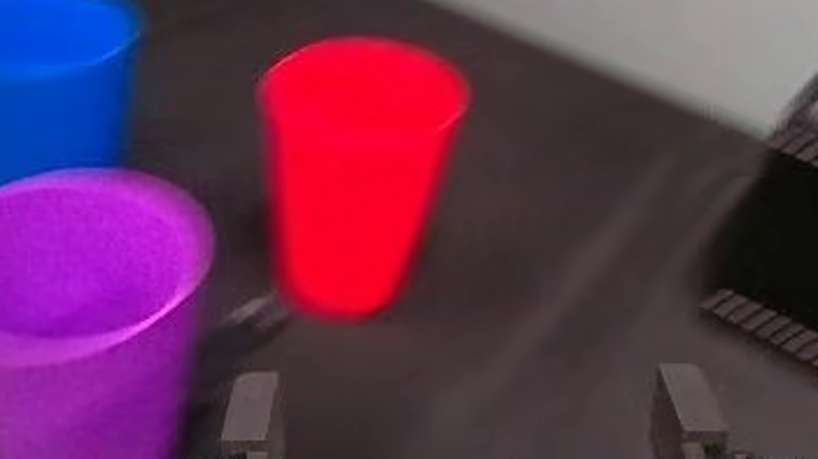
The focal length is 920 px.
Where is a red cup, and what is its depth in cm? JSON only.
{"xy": [362, 113], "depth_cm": 34.1}
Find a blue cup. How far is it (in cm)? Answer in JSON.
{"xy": [45, 38], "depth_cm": 33.9}
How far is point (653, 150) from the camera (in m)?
0.455
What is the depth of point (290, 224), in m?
0.312
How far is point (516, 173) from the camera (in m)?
0.423
